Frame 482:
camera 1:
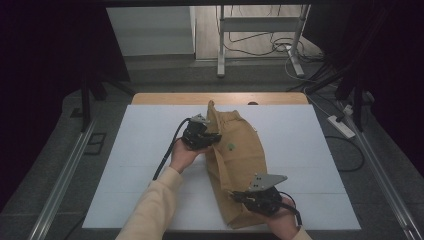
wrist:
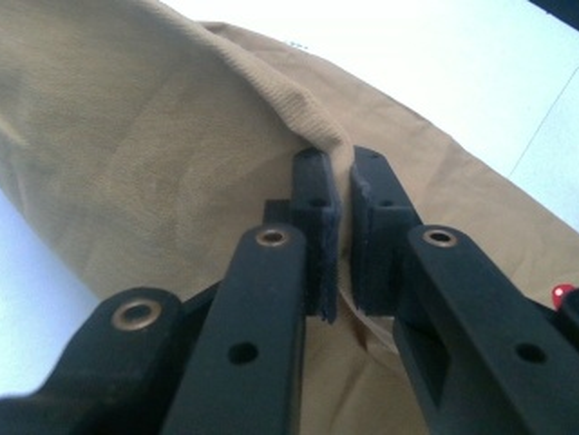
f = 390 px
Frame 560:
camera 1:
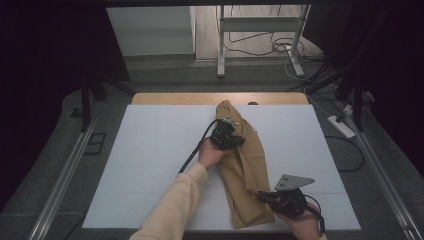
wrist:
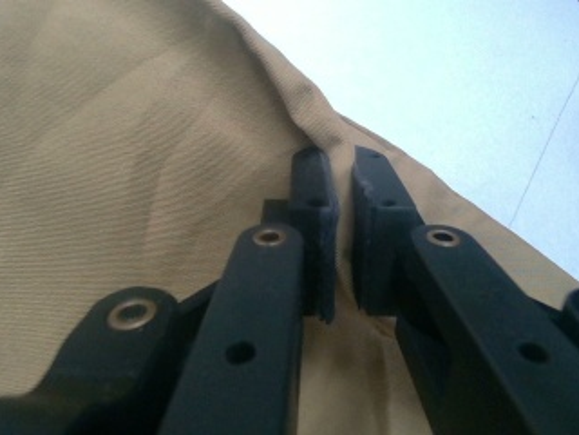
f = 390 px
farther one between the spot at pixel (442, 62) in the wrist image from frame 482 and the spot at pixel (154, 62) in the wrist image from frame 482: The spot at pixel (442, 62) in the wrist image from frame 482.
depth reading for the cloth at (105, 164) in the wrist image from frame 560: 15 centimeters.
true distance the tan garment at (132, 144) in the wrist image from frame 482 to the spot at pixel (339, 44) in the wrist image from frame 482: 19 centimeters.
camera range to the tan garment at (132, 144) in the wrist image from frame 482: 16 centimeters.
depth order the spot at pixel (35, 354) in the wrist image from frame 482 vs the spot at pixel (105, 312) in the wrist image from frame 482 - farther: The spot at pixel (35, 354) in the wrist image from frame 482.
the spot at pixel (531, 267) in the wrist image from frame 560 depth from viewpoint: 18 centimeters.
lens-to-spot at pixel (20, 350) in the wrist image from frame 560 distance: 13 centimeters.
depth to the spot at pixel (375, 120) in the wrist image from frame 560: 20 centimeters.
